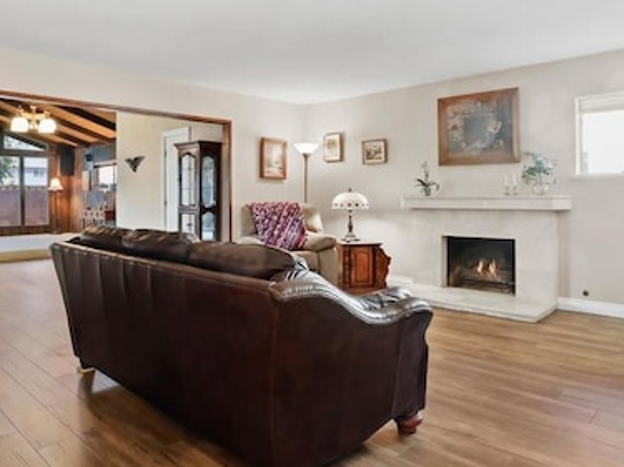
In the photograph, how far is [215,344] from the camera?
1895mm

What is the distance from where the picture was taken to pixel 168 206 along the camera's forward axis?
7553 millimetres

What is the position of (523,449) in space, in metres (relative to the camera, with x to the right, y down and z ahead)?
(0.92, 0.93, 2.13)

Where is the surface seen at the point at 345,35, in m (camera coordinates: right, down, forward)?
(0.28, -1.63, 3.79)

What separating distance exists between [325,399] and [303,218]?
4.14 metres

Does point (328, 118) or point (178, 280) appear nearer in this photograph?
point (178, 280)

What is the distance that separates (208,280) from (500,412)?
5.42 ft

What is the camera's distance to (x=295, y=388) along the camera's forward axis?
5.62ft

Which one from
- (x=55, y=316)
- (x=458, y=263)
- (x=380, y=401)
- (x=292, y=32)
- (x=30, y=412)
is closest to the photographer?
(x=380, y=401)

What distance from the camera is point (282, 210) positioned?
224 inches

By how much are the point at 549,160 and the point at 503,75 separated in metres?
1.02

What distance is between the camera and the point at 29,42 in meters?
3.99

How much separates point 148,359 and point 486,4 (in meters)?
3.03

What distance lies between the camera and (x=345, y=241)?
551 cm

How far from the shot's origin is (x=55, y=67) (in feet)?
14.6

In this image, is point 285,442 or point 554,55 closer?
point 285,442

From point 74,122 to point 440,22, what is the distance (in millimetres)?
8485

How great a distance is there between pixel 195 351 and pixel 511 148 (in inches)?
157

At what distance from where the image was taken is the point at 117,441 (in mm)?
2246

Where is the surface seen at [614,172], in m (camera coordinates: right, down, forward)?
(2.78, -0.57, 4.28)

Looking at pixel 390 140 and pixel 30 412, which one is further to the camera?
pixel 390 140

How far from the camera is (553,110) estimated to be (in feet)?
14.7

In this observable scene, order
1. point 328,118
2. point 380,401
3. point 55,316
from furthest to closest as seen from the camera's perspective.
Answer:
point 328,118 → point 55,316 → point 380,401
